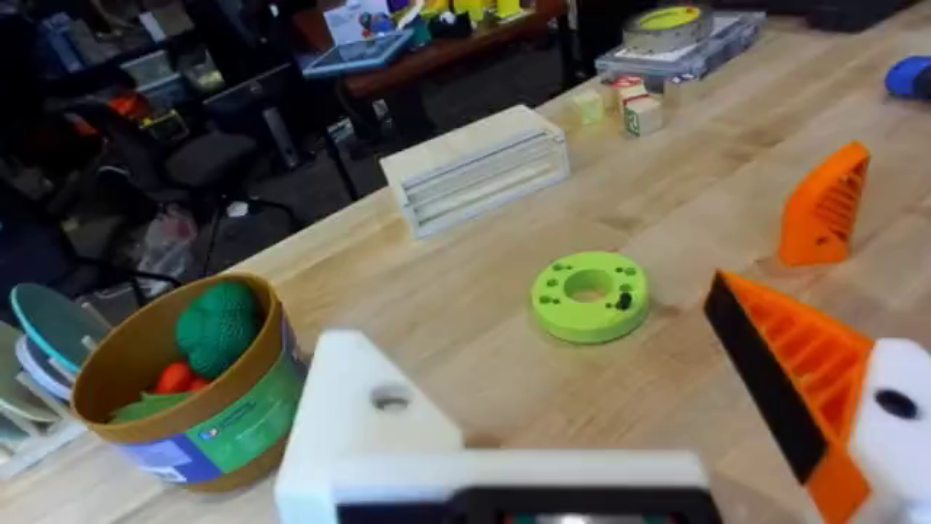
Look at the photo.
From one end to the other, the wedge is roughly 8.3 centimeters.
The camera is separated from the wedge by 35.7 centimeters.
